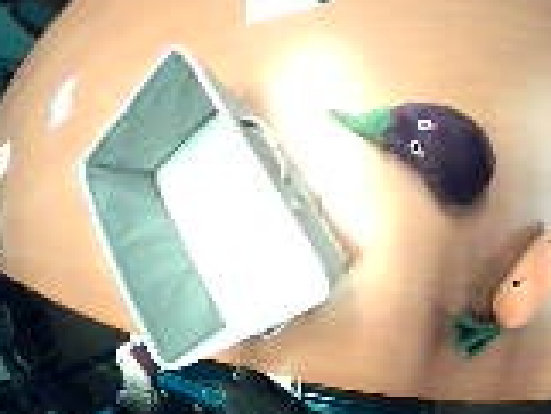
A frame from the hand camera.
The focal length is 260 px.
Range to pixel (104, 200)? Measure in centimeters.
Approximately 34.5 cm.
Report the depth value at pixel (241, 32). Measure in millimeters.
Approximately 464 mm.
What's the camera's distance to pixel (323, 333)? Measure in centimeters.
Approximately 35.3 cm.
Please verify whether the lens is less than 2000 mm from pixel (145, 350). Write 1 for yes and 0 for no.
1
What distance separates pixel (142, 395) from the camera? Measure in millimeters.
Approximately 1004 mm.
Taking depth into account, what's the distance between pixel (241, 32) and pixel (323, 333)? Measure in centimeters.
Approximately 56.6 cm.
